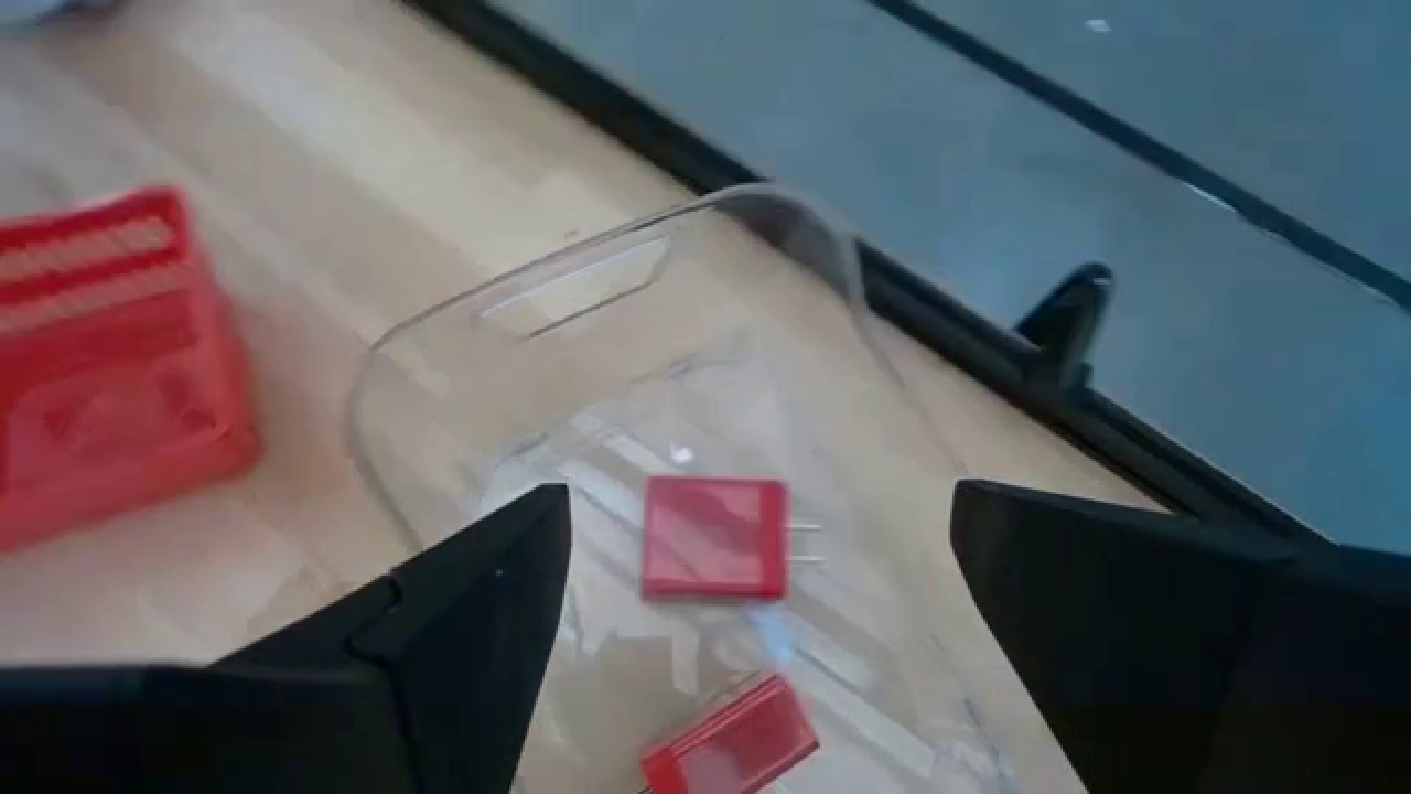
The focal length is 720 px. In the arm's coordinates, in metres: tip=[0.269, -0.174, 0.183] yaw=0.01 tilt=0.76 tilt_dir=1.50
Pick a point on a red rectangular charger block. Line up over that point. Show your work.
Red rectangular charger block: pixel (717, 517)
Spot straight below the gripper: (693, 627)
Gap right in the image ≈ 0.007 m
Gap up in the image ≈ 0.039 m
Image right, in the arm's axes = (cos(yaw), sin(yaw)) = (cos(0.01), sin(0.01)) = (1.000, 0.010)
Image up, in the arm's axes = (-sin(yaw), cos(yaw)) = (-0.010, 1.000)
Move = gap right × image right + gap up × image up = 0.007 × (1.000, 0.010) + 0.039 × (-0.010, 1.000) = (0.007, 0.039) m
New position = tip + move = (0.269, -0.174) + (0.007, 0.039) = (0.276, -0.135) m
Length of the move = √(0.007² + 0.039²) = 0.040 m
Already lined up (within 0.02 m)? 0.040 ≥ 0.02, so no
